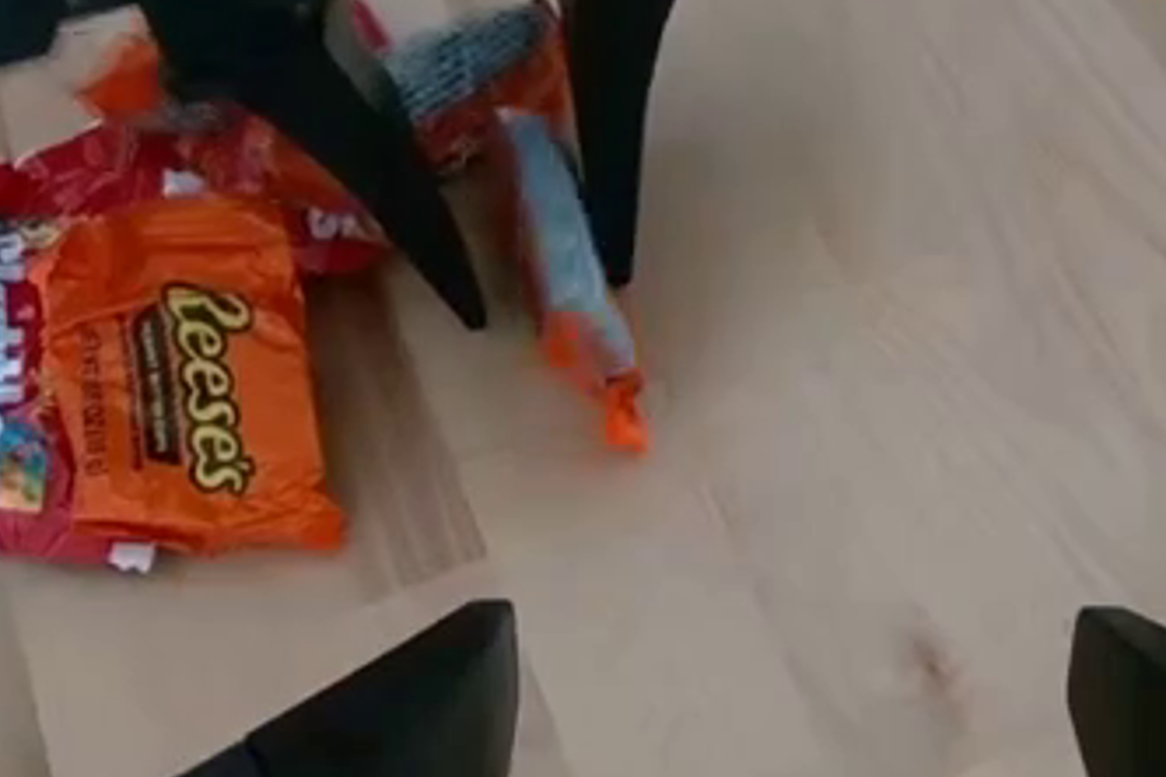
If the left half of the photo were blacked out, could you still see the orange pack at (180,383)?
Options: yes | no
no
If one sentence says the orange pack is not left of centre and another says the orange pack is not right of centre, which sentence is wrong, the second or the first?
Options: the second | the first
the first
